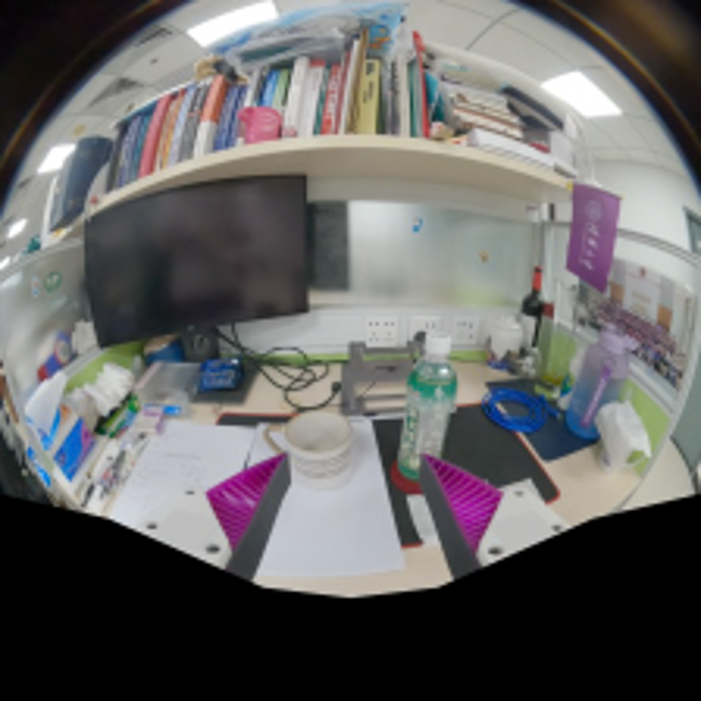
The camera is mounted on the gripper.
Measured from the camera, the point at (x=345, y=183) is 0.552 m away.
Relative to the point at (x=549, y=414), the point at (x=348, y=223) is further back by 0.154 m.
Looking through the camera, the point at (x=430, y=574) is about 0.218 m away.
